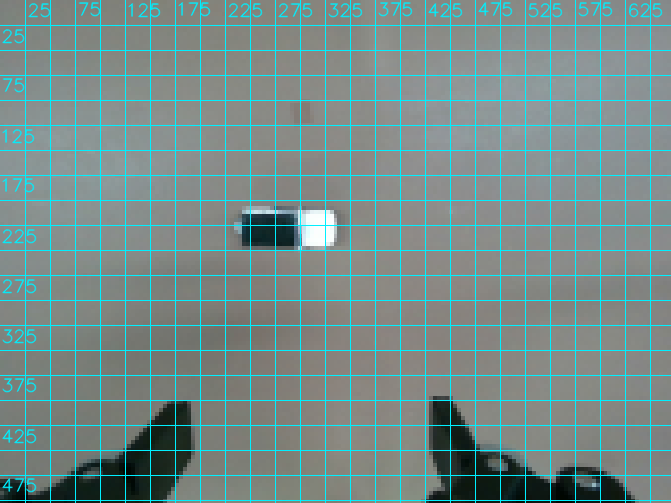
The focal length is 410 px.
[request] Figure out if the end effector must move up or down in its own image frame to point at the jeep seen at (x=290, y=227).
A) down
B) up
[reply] B)
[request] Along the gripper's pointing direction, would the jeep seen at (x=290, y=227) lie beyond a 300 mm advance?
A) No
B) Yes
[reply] B)
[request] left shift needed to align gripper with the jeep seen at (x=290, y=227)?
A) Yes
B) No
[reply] A)
